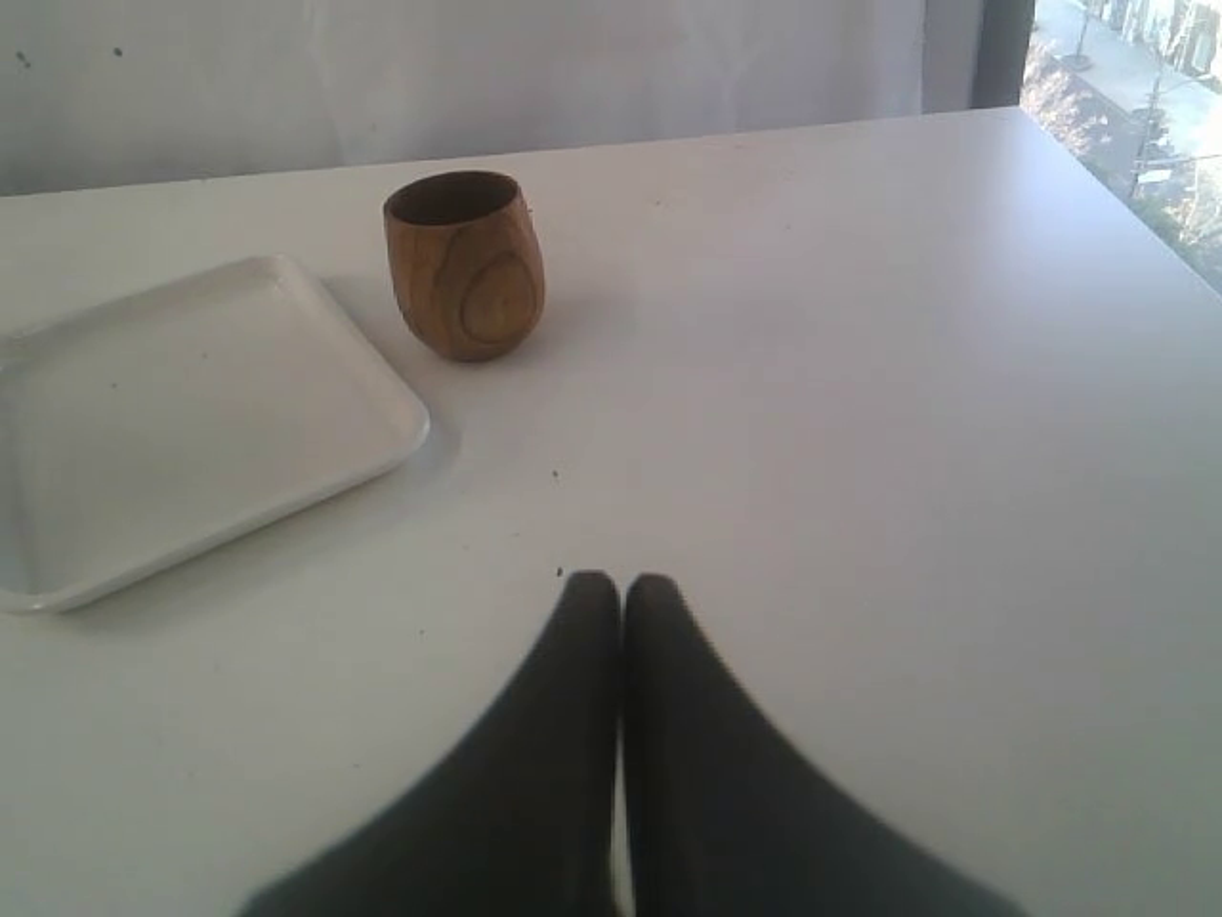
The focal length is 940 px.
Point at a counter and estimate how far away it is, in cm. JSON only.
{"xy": [917, 383], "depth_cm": 44.2}
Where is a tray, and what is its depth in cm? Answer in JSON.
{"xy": [115, 554], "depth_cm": 39.5}
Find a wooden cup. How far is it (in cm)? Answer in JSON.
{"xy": [463, 264], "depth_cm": 46.7}
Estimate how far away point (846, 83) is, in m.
0.801
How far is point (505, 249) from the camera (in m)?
0.475
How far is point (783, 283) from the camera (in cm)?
53.6
